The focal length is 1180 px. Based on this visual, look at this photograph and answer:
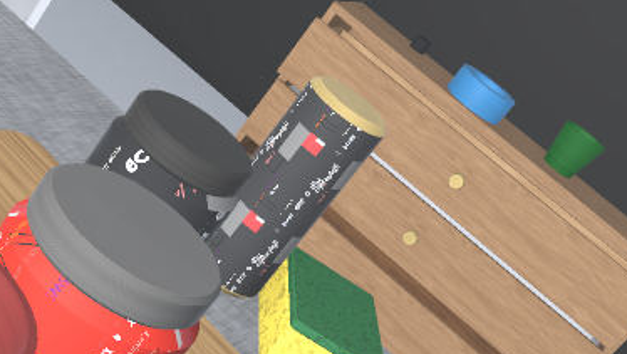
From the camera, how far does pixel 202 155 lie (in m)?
0.553

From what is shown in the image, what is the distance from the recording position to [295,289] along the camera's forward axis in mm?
678

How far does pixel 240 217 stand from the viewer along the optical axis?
0.688 metres

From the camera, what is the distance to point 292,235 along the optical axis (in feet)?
2.274

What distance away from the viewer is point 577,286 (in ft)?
6.610

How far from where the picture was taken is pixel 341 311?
695mm

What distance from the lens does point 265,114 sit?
7.157 ft

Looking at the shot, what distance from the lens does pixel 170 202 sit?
55.1cm

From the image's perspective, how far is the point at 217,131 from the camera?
0.594 metres
